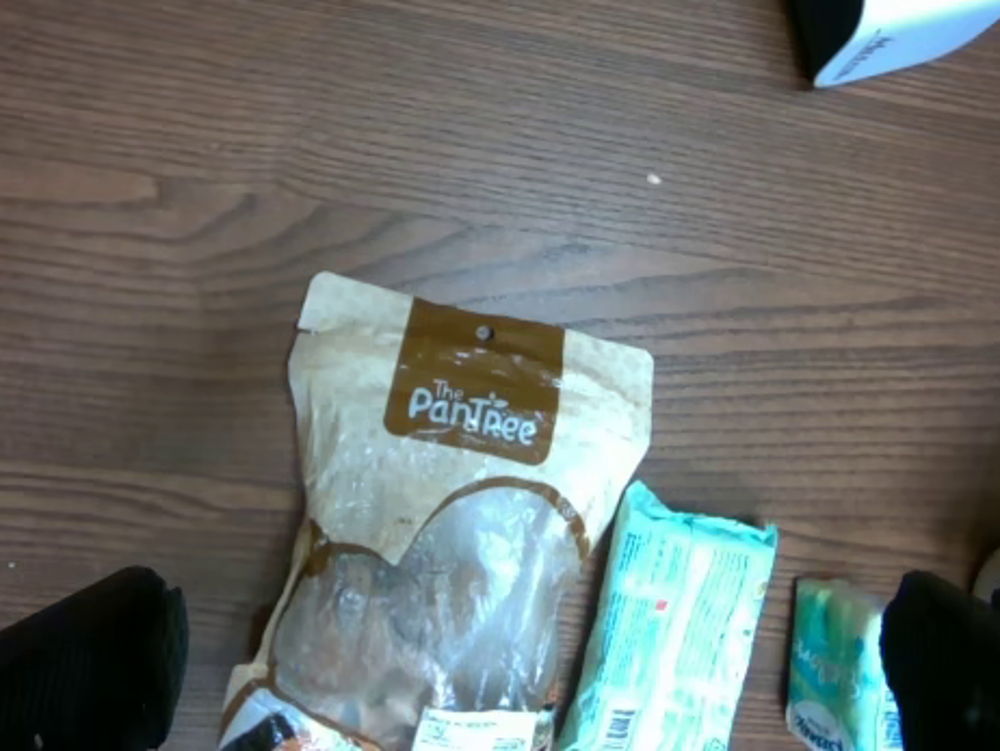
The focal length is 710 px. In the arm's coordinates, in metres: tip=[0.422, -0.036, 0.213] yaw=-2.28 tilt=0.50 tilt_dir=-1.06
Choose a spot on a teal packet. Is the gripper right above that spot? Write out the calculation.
Teal packet: at (689, 570)
Going straight down, the gripper lands at: (421, 452)
Gap right in the picture ≈ 0.117 m
Gap up in the picture ≈ -0.053 m
Picture right, in the arm's axes = (cos(yaw), sin(yaw)) = (cos(-2.28), sin(-2.28)) = (-0.651, -0.759)
Picture up, in the arm's axes = (-sin(yaw), cos(yaw)) = (0.759, -0.651)
Move = gap right · picture right + gap up · picture up = 0.117 · (-0.651, -0.759) + (-0.053) · (0.759, -0.651) = (-0.116, -0.054) m
New position = tip + move = (0.422, -0.036) + (-0.116, -0.054) = (0.306, -0.090) m
Distance to move = √((-0.116)² + (-0.054)²) = 0.128 m
Lined up (within 0.02 m)? 0.128 ≥ 0.02, so no
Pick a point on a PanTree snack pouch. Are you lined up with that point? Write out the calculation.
PanTree snack pouch: at (477, 414)
Going straight down, the gripper lands at: (421, 452)
Gap right in the picture ≈ 0.022 m
Gap up in the picture ≈ 0.015 m
Picture right, in the arm's axes = (cos(yaw), sin(yaw)) = (cos(-2.28), sin(-2.28)) = (-0.651, -0.759)
Picture up, in the arm's axes = (-sin(yaw), cos(yaw)) = (0.759, -0.651)
Move = gap right · picture right + gap up · picture up = 0.022 · (-0.651, -0.759) + 0.015 · (0.759, -0.651) = (-0.003, -0.026) m
New position = tip + move = (0.422, -0.036) + (-0.003, -0.026) = (0.419, -0.062) m
Distance to move = √((-0.003)² + (-0.026)²) = 0.026 m
Lined up (within 0.02 m)? 0.026 ≥ 0.02, so no
